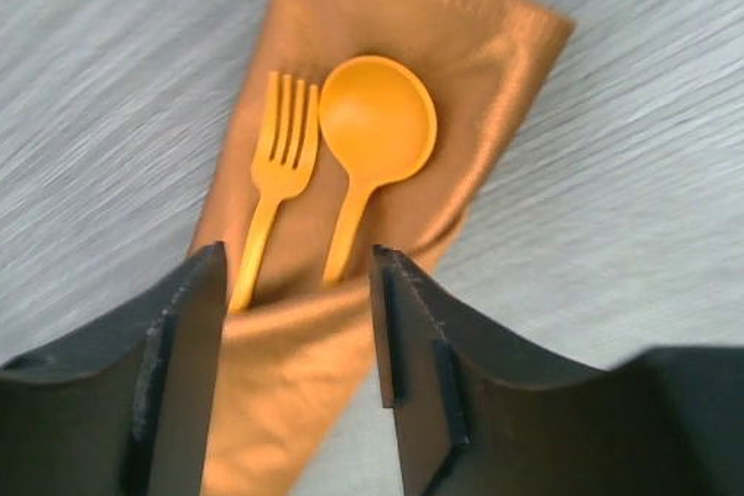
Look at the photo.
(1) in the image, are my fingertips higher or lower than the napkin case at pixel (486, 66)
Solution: In the image, the fingertips appear lower than the napkin case at pixel (486, 66).
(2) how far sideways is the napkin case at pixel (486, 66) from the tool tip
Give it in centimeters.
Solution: Something like 5.4cm right.
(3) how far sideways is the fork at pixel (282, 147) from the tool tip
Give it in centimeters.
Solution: Something like 0.8cm left.
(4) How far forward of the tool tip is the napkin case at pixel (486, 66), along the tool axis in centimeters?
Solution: Approx. 5.6cm.
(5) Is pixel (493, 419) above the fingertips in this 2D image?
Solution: No.
